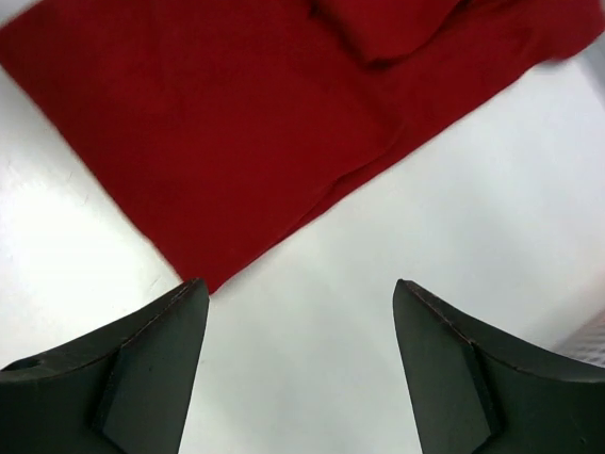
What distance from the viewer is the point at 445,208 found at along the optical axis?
0.35 m

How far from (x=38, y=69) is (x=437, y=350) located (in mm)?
322

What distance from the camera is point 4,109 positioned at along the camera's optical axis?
29.6 cm

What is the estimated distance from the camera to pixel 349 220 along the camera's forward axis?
1.094ft

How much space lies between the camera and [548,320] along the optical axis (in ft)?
1.18

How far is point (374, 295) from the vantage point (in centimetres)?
33.6

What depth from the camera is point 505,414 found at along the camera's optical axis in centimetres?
6.7

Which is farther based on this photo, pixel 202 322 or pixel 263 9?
pixel 263 9

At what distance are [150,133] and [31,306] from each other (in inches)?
5.98

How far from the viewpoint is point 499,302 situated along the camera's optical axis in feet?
1.16

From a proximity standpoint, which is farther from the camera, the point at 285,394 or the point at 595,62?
the point at 595,62

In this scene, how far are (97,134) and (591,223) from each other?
1.353 feet

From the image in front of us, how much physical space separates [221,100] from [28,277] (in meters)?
0.19

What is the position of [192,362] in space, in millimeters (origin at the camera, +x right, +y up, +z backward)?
(-34, -42, -129)

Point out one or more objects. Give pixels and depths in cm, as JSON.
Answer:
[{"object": "shirt", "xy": [228, 126], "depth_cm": 31.2}]

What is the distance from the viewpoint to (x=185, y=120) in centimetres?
30.7

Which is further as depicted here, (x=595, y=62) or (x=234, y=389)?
(x=595, y=62)

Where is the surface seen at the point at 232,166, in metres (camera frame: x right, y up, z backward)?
(-0.052, 0.045, -0.313)
